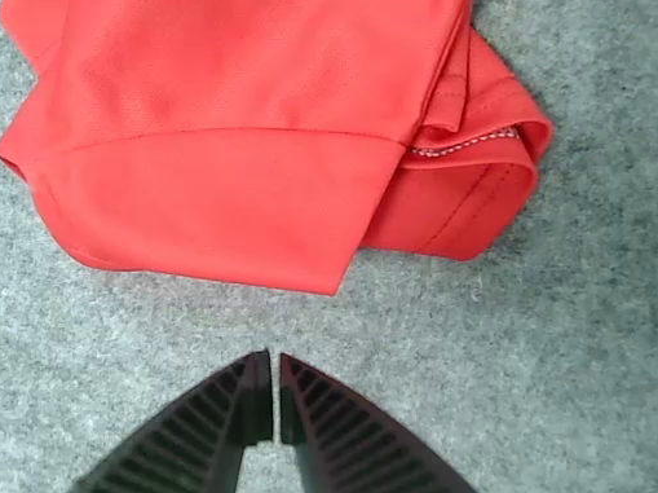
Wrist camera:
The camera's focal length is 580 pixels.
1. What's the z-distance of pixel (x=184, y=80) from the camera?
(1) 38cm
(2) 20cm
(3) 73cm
2
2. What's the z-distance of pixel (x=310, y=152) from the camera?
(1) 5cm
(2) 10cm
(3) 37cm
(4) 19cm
4
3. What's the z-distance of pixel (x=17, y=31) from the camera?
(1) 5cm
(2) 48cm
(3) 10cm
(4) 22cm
4
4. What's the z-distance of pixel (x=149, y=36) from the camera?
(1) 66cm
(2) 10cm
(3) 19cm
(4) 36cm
3
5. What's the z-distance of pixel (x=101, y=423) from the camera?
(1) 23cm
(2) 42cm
1
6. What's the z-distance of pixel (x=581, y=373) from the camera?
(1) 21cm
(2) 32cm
1
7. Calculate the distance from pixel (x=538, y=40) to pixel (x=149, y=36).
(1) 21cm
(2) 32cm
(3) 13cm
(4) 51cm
3
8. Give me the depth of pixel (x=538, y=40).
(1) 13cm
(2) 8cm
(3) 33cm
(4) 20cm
4
